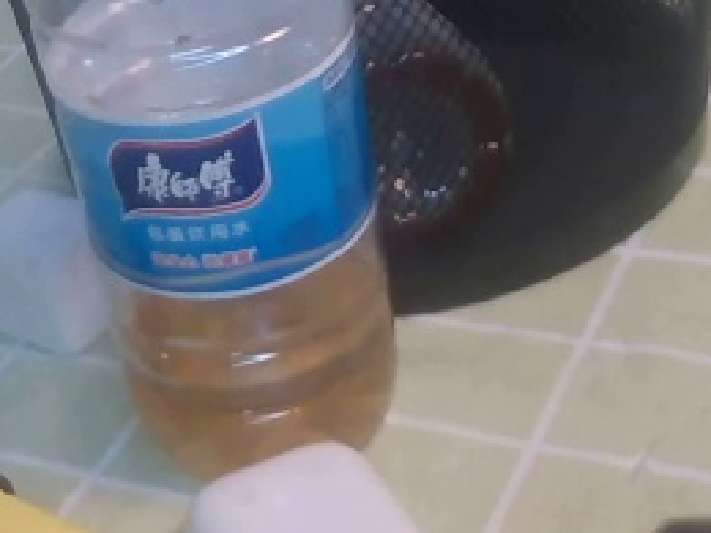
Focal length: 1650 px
real distance the spot at pixel (252, 64) to the spot at pixel (433, 381) (cm): 16
real distance the spot at pixel (685, 422) to the spot at pixel (198, 42) (cm): 19
real distance the spot at pixel (627, 277) to the spot at pixel (77, 416) (cm): 17
